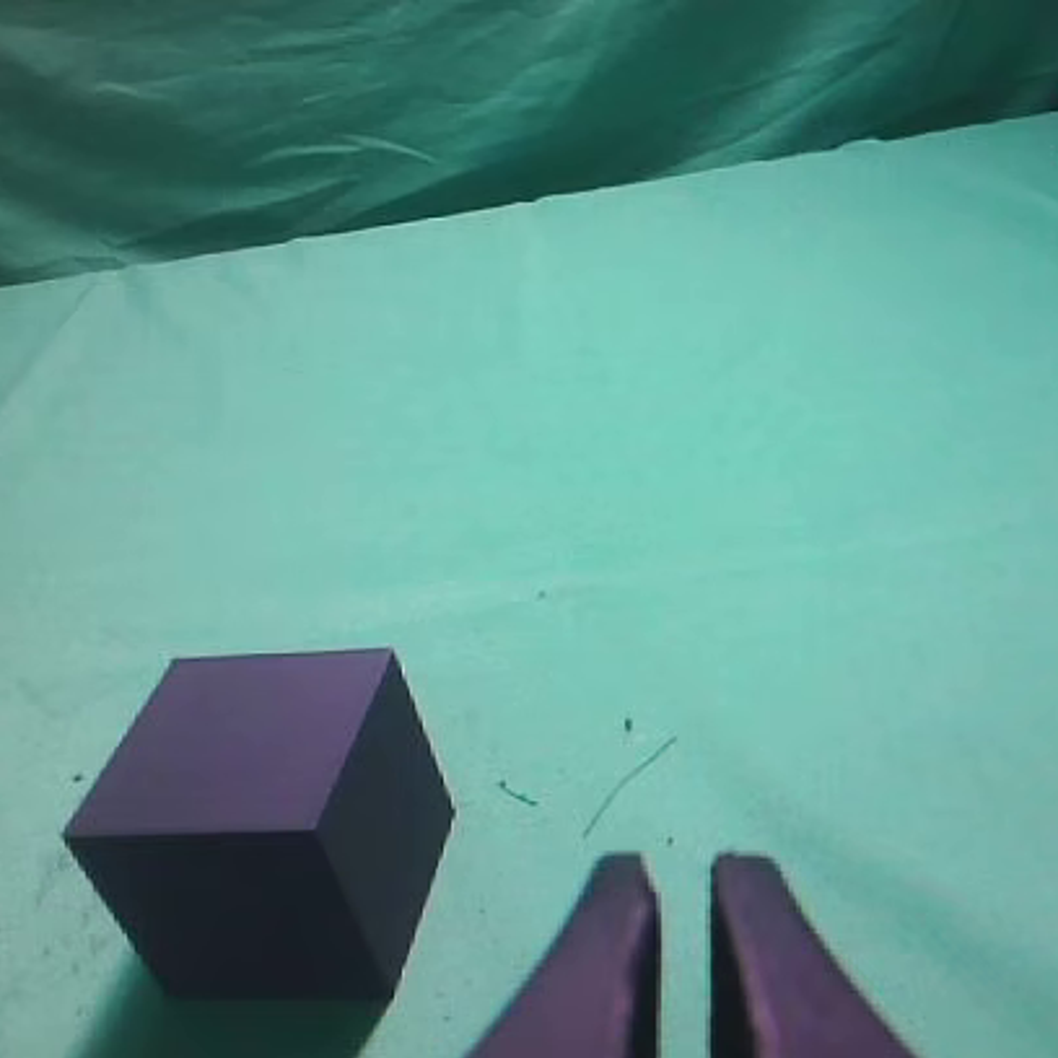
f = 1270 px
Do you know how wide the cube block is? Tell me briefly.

It's about 8.7 cm across.

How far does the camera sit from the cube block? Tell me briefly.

I'd estimate 24.6 cm.

